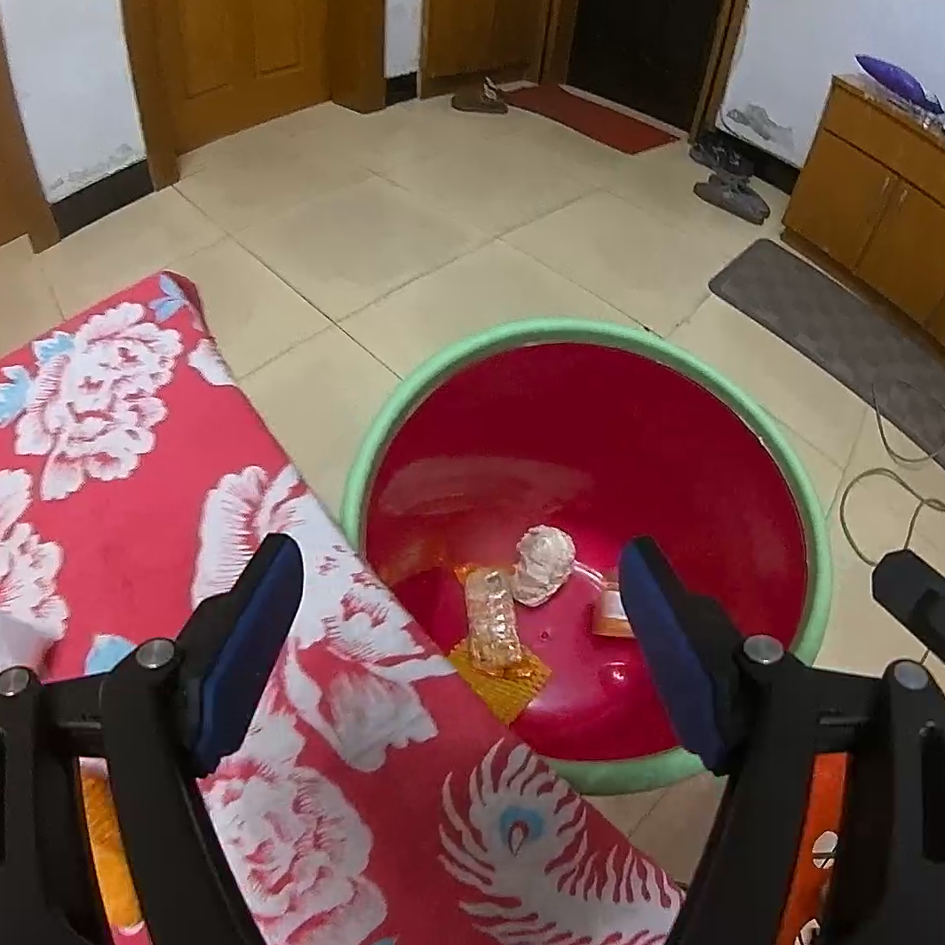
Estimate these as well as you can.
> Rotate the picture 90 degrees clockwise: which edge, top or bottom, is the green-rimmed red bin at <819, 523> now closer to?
Bottom
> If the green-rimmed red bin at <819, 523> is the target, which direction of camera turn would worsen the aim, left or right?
Left
